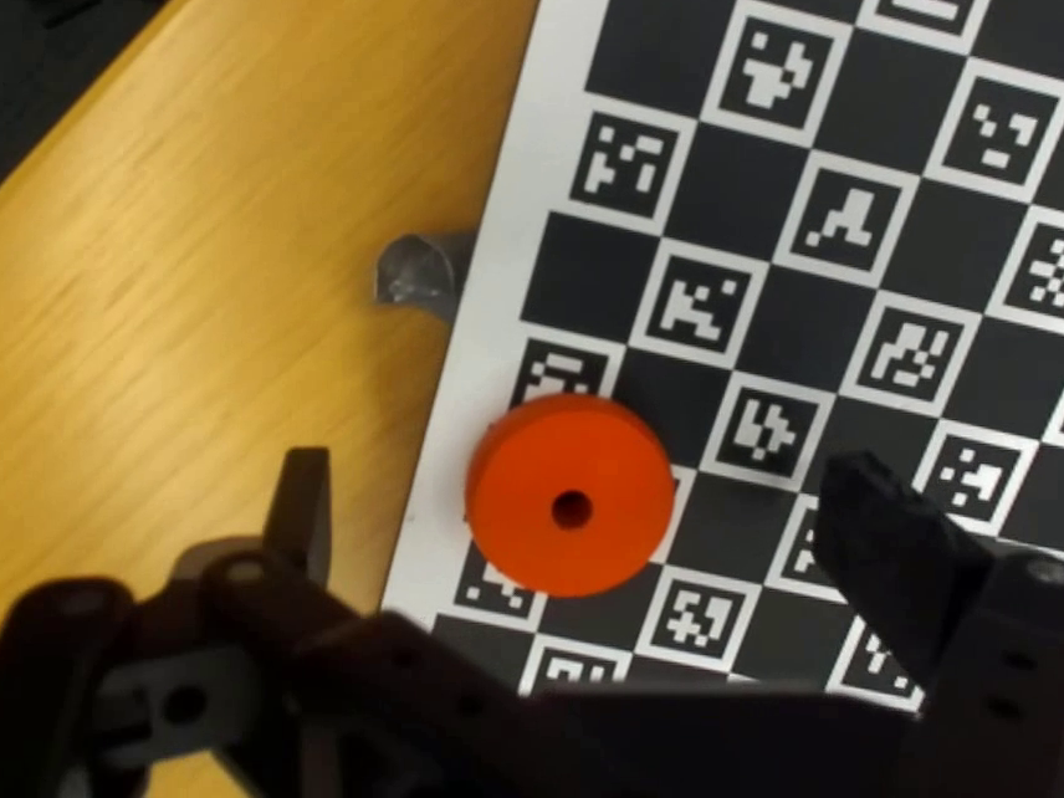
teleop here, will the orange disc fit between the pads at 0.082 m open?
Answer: yes
